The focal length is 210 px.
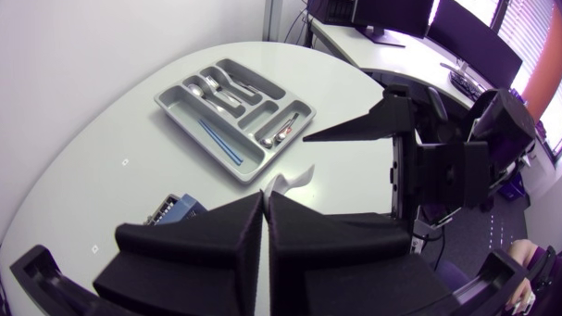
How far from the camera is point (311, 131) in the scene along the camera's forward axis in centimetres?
55.1

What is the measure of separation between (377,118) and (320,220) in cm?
12.2

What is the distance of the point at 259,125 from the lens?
1.592 feet

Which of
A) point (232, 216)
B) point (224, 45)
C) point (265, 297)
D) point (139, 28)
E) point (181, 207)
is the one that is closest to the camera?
point (232, 216)

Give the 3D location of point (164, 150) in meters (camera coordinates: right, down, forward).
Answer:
(-0.285, -0.014, 0.459)

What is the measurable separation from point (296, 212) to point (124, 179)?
49.8 centimetres

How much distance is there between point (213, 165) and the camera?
1.495 feet

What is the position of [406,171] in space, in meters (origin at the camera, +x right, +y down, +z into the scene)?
(0.102, 0.013, 0.149)

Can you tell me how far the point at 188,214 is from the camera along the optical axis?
0.190 metres

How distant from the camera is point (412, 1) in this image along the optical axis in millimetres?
809

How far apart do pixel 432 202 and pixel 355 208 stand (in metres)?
0.316

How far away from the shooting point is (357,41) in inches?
39.10

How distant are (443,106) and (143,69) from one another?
1307 millimetres

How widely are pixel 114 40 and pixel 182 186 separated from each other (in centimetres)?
51.5

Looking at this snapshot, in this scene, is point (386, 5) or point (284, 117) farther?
point (386, 5)

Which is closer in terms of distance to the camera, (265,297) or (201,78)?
(265,297)

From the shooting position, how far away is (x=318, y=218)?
0.215 ft

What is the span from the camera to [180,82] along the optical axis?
51.9 centimetres

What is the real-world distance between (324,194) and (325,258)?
42.3 cm

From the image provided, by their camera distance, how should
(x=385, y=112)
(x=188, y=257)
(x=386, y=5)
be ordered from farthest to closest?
(x=386, y=5)
(x=385, y=112)
(x=188, y=257)

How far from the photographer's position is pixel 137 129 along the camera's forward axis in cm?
48.2

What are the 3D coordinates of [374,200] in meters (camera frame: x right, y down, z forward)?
(0.220, 0.103, 0.454)

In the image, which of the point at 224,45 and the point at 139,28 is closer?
the point at 139,28
